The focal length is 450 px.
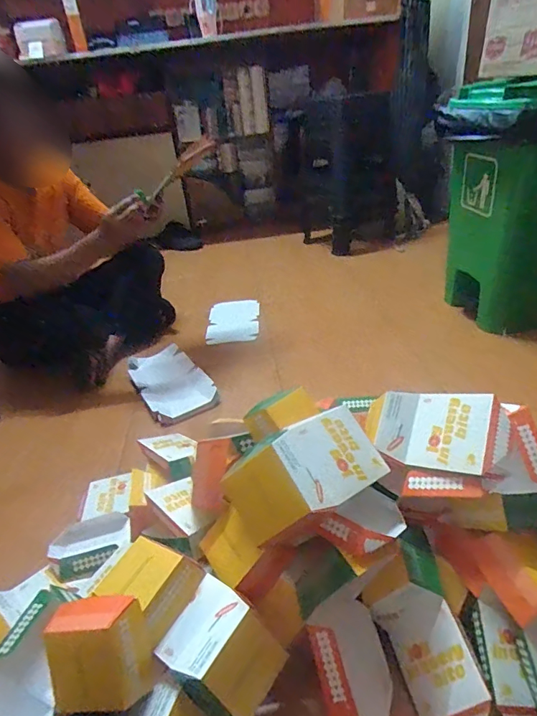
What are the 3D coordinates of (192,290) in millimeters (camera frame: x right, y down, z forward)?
(-283, -249, 1657)

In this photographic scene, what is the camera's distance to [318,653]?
53.2 cm

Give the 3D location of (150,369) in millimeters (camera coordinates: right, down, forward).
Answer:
(-341, 32, 1292)

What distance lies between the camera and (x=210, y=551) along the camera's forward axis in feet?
2.064

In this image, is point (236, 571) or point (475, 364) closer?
point (236, 571)

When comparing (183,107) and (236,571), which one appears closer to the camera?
(236,571)

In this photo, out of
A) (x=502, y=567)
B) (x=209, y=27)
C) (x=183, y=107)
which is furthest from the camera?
(x=183, y=107)

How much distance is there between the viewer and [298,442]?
1.778 feet

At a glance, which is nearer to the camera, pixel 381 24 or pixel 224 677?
pixel 224 677

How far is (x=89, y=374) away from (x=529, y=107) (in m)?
1.307

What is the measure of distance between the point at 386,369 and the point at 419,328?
11.99 inches

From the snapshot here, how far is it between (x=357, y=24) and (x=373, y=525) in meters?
2.327

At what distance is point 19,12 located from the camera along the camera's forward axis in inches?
78.74

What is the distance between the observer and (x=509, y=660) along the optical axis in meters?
0.538

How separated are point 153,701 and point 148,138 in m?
2.264

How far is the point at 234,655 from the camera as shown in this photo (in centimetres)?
50.9

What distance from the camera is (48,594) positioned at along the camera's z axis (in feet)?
2.121

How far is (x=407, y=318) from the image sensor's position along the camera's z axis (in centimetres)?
156.6

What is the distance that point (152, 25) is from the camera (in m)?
2.171

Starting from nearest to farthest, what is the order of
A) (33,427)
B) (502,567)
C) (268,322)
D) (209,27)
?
1. (502,567)
2. (33,427)
3. (268,322)
4. (209,27)

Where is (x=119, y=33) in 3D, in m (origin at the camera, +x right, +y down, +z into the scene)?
(-0.708, -1.543, 2.123)

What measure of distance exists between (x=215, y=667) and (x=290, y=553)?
0.533ft

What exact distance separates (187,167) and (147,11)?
694 mm
